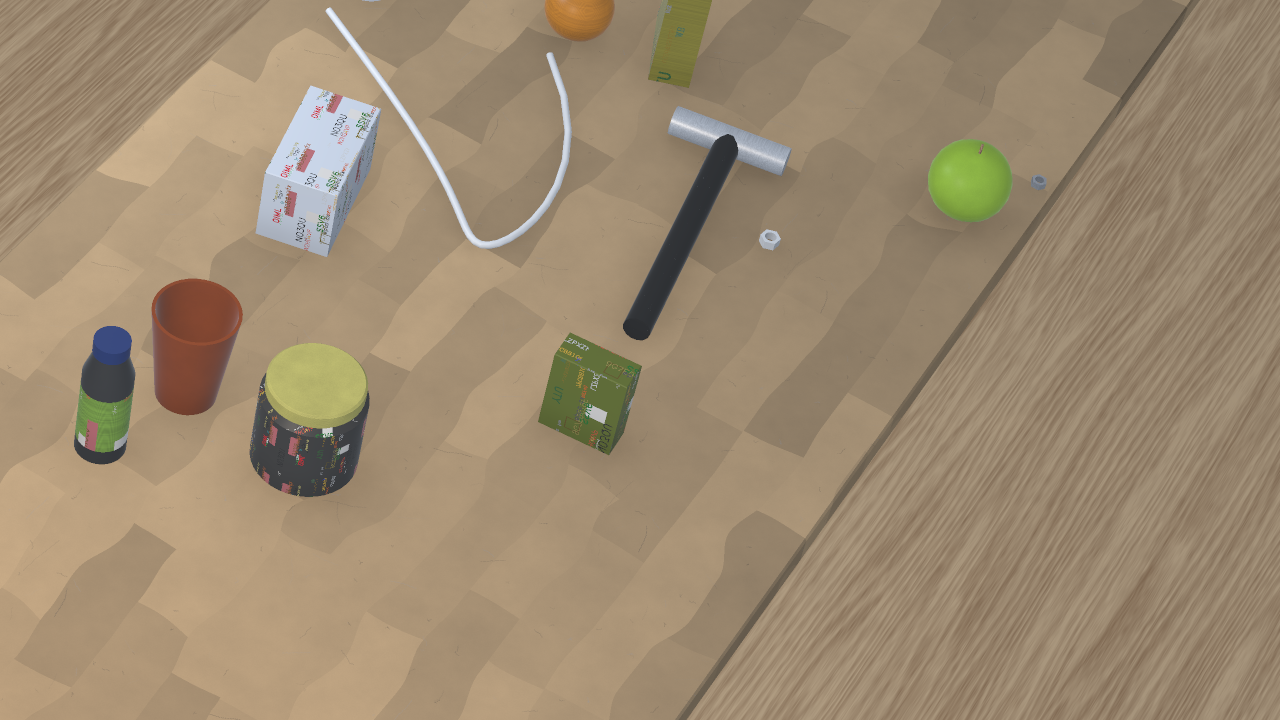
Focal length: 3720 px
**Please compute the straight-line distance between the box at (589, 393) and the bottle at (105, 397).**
about 0.40m

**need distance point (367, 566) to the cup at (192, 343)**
about 0.23m

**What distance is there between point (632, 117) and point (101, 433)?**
about 0.66m

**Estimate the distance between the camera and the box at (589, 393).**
about 3.06m

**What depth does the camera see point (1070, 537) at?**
about 3.97m

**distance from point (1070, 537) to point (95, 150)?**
about 1.14m

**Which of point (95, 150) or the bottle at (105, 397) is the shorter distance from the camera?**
the bottle at (105, 397)

